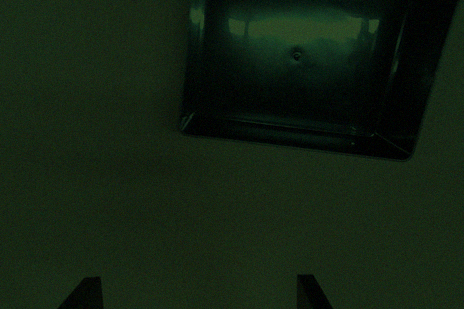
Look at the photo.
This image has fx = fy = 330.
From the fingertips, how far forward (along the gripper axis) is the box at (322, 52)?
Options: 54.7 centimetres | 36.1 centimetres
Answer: 36.1 centimetres
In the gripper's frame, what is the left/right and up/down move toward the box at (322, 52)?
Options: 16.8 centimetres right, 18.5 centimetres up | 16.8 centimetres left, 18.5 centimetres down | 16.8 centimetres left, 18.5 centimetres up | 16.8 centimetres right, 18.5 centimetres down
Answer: 16.8 centimetres right, 18.5 centimetres up
